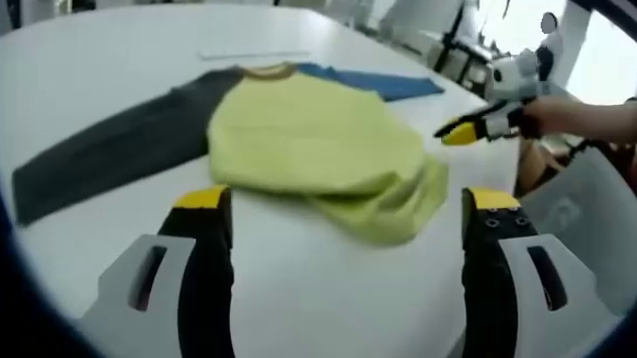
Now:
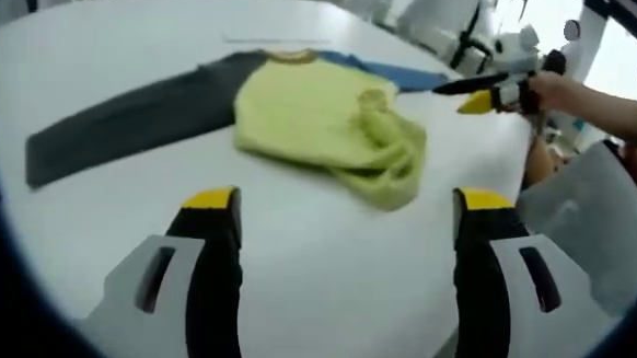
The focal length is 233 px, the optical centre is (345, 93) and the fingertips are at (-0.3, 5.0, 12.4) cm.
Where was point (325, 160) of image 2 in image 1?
[309, 188]
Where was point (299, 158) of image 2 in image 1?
[280, 187]
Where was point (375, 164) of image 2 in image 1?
[365, 187]
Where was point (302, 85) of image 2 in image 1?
[280, 104]
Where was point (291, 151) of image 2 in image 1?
[271, 180]
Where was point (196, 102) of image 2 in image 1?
[170, 130]
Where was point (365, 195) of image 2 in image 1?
[355, 225]
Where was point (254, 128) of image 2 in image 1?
[230, 156]
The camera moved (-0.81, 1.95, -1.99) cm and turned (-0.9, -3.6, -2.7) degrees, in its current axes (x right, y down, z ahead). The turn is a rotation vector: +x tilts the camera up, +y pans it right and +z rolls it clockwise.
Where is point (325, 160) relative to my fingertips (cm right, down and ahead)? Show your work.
Match in image 1: (309, 188)
Lens distortion: too large to triangulate
Estimated depth ≈ 23.1 cm
Right of the camera ≈ -2.0 cm
Down from the camera ≈ 6.9 cm
Offset = (right, down, depth) − fingertips = (-2.0, 6.9, 23.1) − (-0.3, 5.0, 12.4) = (-1.7, 1.9, 10.7) cm
Would closing now pinch that exact spot? no
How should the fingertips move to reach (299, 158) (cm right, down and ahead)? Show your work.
Match in image 1: (280, 187)
Lens distortion: too large to triangulate
Estimated depth ≈ 23.2 cm
Right of the camera ≈ -4.8 cm
Down from the camera ≈ 6.7 cm
Offset = (right, down, depth) − fingertips = (-4.8, 6.7, 23.2) − (-0.3, 5.0, 12.4) = (-4.5, 1.7, 10.8) cm
Would closing now pinch that exact spot? no
